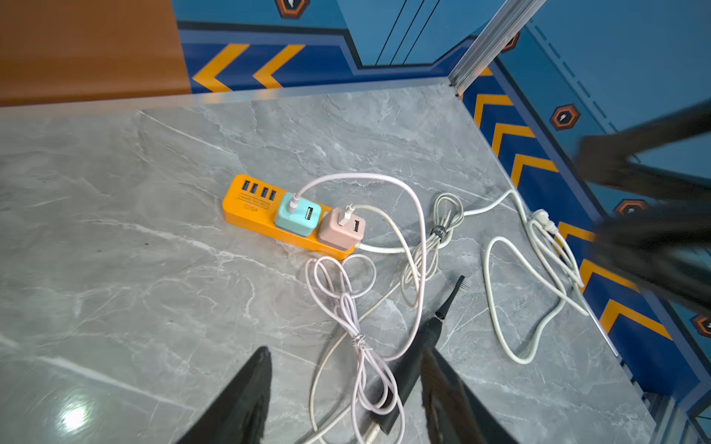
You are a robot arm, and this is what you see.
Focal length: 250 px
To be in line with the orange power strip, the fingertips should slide 0.11 m to the left.
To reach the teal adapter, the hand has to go left.
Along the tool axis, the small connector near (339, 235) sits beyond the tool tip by 0.16 m.
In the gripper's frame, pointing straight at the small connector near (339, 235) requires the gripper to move down.
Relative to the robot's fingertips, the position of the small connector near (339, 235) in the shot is higher.
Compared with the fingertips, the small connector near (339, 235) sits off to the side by 0.01 m to the left.
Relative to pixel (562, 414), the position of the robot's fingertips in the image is higher.
